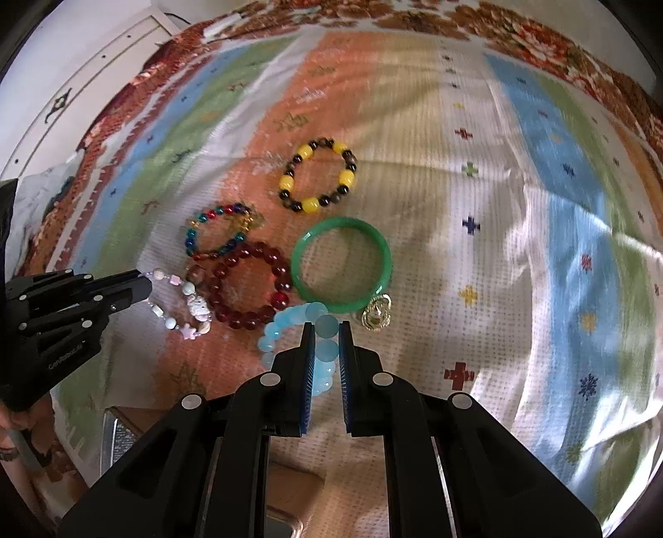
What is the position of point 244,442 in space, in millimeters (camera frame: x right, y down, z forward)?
(-21, 43, 50)

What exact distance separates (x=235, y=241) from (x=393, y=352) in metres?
0.149

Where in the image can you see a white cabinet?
(62, 104)

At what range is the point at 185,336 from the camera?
0.588 feet

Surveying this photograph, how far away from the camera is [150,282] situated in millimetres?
157

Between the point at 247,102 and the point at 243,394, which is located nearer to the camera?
the point at 243,394

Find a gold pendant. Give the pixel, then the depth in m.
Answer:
(376, 314), 0.167 m

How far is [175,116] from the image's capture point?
31.7cm

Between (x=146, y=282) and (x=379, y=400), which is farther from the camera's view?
(x=146, y=282)

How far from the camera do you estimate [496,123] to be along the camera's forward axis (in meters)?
0.211

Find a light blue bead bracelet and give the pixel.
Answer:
(290, 323)

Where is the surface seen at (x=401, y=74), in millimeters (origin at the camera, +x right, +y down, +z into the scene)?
(98, -270, 263)

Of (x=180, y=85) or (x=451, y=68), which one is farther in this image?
(x=180, y=85)

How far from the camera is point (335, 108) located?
251 mm

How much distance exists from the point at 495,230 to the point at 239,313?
0.205 metres

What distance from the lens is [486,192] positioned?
18.1 cm

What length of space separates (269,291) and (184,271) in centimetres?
8.7

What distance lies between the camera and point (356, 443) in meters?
0.135

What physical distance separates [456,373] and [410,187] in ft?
0.480

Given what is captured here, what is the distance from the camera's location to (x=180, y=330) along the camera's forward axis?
7.16 inches
